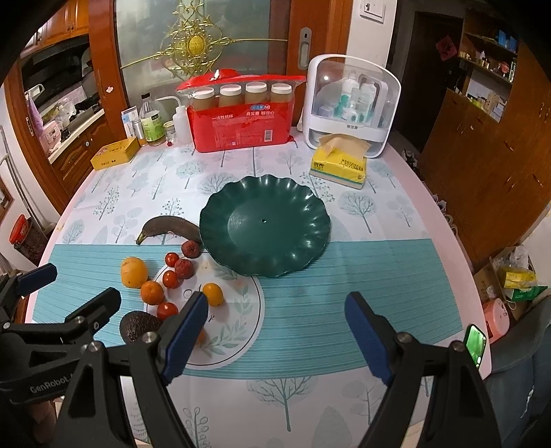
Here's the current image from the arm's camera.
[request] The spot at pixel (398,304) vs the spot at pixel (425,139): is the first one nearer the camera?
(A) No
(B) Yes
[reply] B
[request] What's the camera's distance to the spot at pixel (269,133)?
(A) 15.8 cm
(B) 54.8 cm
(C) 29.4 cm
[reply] B
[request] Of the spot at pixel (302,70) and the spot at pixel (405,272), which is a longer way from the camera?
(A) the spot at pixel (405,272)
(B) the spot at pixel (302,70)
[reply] B
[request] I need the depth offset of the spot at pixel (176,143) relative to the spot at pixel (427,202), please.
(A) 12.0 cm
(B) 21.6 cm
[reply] A
